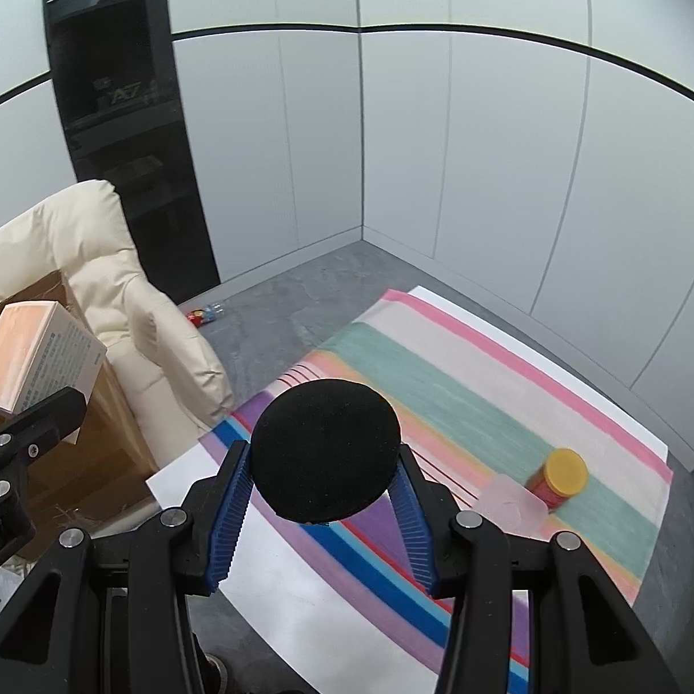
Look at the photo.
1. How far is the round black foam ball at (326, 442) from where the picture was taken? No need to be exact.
Roughly 11 cm
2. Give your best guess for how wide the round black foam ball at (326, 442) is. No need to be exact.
Roughly 5 cm
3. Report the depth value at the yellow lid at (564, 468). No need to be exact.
Roughly 29 cm
